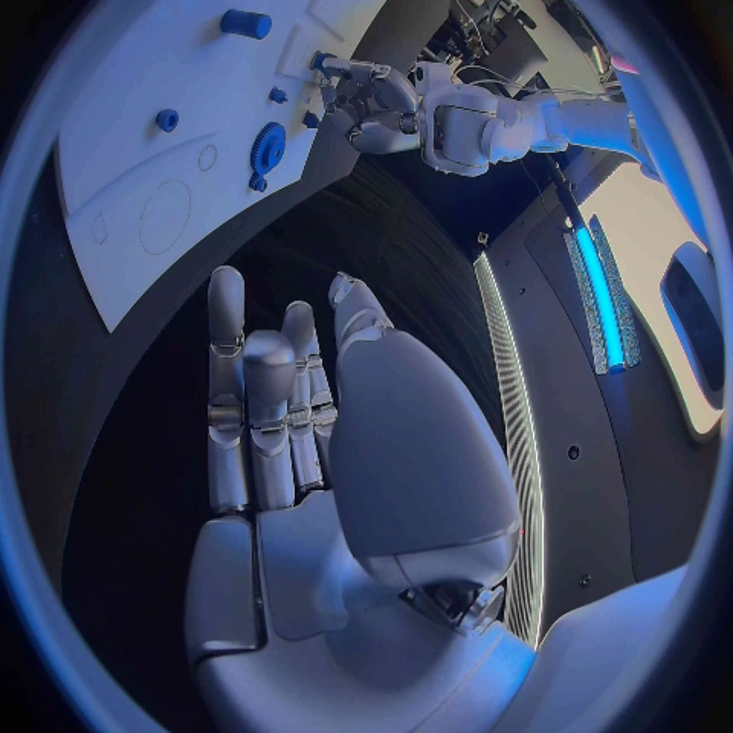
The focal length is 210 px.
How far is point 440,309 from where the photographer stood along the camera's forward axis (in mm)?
1444

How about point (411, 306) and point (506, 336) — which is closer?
point (411, 306)

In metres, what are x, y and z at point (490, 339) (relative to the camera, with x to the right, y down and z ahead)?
(1.353, -0.219, 1.890)

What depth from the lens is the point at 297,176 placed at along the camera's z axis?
0.340 metres

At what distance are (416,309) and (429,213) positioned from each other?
6.018ft

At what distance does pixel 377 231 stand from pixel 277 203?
113.0 centimetres

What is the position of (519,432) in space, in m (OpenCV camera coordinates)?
(1.188, 0.400, 1.240)

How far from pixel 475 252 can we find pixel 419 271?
5.969ft

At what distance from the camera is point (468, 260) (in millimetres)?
2558

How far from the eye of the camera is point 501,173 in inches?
71.36

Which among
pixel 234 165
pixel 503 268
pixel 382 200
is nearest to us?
pixel 234 165

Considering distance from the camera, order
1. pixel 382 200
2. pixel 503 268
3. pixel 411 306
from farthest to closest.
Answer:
pixel 503 268, pixel 382 200, pixel 411 306

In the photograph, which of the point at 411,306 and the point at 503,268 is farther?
the point at 503,268

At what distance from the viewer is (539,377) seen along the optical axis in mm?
1263

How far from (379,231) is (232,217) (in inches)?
50.42

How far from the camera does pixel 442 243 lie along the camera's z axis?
82.62 inches

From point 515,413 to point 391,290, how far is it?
123.5 centimetres

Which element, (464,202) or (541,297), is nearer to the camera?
(541,297)

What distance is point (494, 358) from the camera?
5.824 feet

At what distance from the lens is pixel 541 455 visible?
40.82 inches

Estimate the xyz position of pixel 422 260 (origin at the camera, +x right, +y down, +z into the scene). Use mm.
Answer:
(508, -699, 1576)

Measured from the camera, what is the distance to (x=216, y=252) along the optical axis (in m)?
0.258

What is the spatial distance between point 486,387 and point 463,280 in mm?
1079
